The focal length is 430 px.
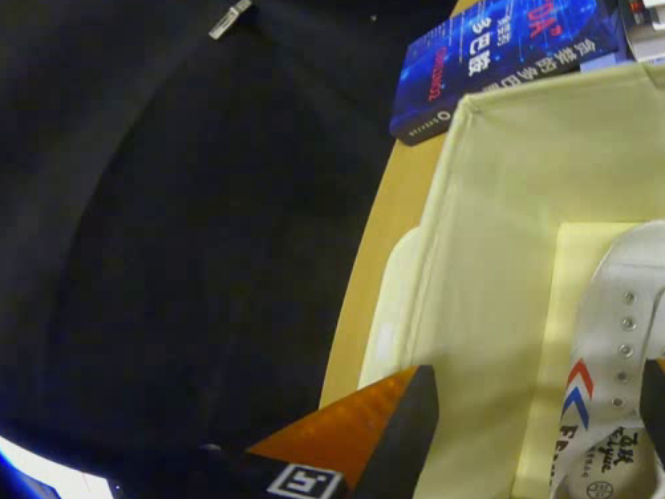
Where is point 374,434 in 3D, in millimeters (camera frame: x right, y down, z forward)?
(6, 59, 115)

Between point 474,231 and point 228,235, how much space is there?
63.8cm

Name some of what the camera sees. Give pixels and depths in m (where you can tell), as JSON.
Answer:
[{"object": "blue book", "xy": [501, 45], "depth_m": 0.368}, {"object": "white canvas shoe", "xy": [636, 331]}]

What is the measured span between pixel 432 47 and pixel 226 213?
1.585 ft

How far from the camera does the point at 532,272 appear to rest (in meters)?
0.263

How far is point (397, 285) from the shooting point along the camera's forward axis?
1.413 feet

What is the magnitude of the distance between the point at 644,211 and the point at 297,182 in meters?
0.692

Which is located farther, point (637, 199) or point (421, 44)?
point (421, 44)

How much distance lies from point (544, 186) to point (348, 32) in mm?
750

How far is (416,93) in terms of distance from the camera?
1.536 ft

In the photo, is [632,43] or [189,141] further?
[189,141]

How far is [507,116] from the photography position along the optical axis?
19.9 centimetres

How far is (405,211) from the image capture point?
1.521ft

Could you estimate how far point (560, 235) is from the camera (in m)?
0.294

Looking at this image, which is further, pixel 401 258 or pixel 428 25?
pixel 428 25

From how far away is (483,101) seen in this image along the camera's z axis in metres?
0.195

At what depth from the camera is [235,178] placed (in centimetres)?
79.7

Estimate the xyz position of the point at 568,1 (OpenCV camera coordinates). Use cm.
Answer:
(19.8, -27.4, 30.6)
